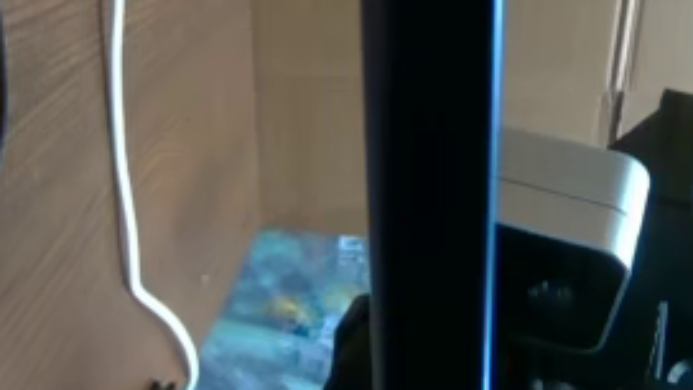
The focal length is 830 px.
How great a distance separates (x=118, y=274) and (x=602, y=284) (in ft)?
1.698

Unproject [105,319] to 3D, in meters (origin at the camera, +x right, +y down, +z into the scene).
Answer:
(-0.171, 0.089, 0.607)

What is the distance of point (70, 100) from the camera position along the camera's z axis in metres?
0.531

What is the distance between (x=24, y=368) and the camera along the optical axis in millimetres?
494

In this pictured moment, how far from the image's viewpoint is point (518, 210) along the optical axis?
6.18 inches

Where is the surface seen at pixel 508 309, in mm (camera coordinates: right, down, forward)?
(35, 24, 176)

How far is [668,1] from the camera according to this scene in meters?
0.931

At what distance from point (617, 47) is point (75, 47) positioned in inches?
25.85

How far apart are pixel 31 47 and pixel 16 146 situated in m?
0.058

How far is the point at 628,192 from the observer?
160mm

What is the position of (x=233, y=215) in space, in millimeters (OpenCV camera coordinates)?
(-126, 23, 951)

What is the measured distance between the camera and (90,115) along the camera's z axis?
22.14 inches

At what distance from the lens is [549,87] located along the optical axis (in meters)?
0.991

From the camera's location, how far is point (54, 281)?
0.527 meters

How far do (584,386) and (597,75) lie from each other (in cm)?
83.7

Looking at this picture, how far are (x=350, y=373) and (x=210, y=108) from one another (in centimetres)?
66.4

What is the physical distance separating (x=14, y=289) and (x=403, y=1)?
1.541 feet

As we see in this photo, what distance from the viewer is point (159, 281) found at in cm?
72.0
